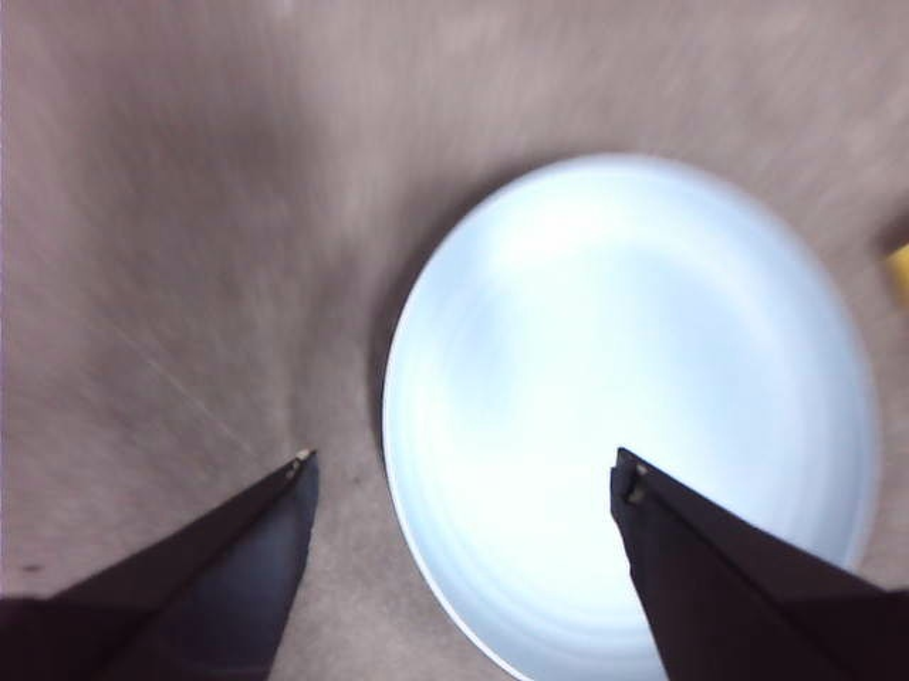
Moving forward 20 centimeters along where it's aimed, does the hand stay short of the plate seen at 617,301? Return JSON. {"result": false}
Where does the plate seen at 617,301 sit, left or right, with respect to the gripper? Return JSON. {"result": "right"}
